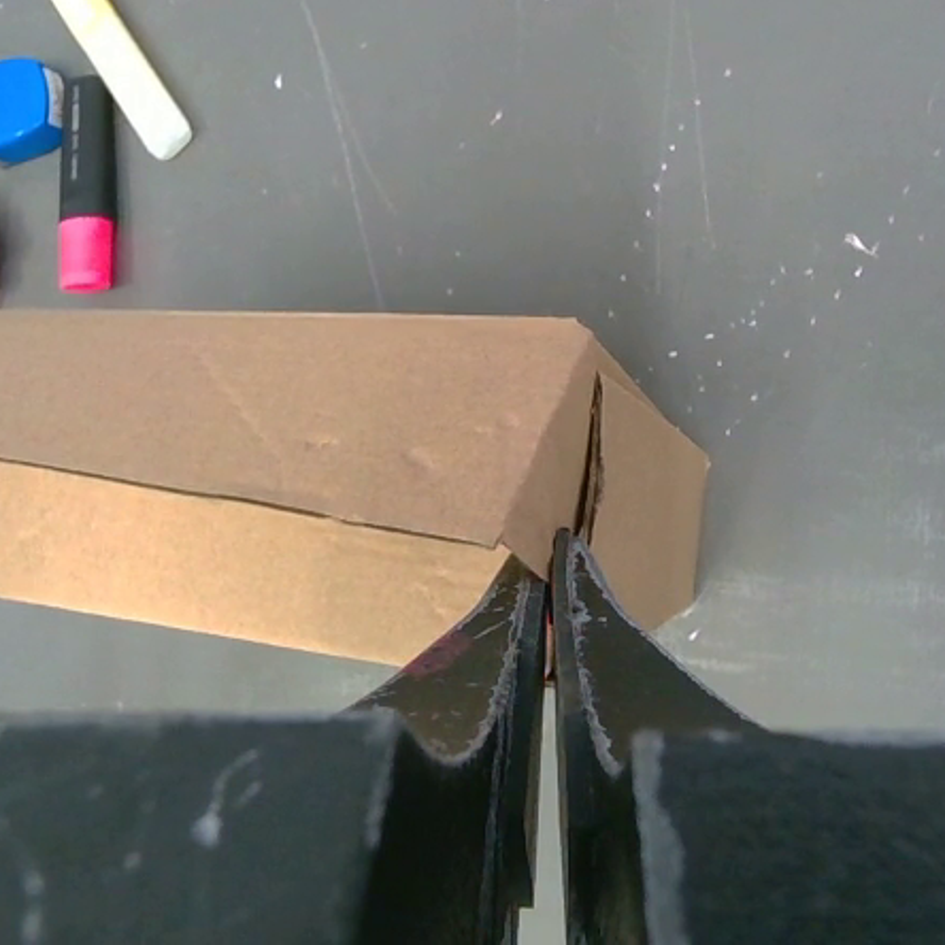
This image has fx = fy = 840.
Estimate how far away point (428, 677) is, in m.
0.086
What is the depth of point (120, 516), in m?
0.176
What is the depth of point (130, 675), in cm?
40.2
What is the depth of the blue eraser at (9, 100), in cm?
39.2
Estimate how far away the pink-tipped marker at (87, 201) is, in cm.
42.0
